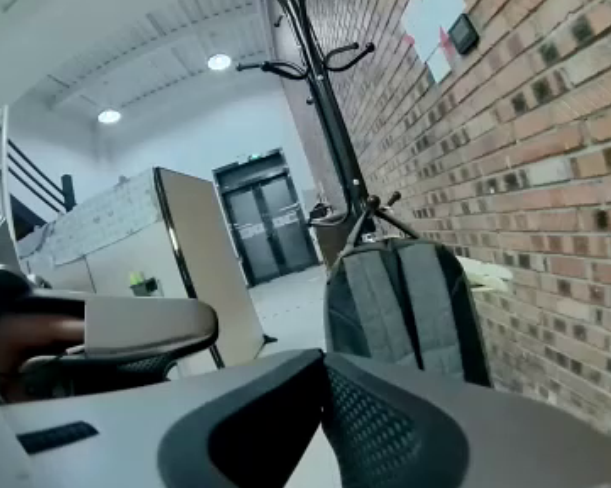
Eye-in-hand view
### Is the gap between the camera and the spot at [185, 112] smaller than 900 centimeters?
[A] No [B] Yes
B

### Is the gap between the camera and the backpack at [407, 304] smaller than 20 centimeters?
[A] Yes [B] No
B

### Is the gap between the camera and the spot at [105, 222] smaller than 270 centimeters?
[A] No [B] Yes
B

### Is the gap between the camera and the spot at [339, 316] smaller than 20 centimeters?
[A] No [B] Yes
A

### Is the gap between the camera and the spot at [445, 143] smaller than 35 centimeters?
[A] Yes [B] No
B

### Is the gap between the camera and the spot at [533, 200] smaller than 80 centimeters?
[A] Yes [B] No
A

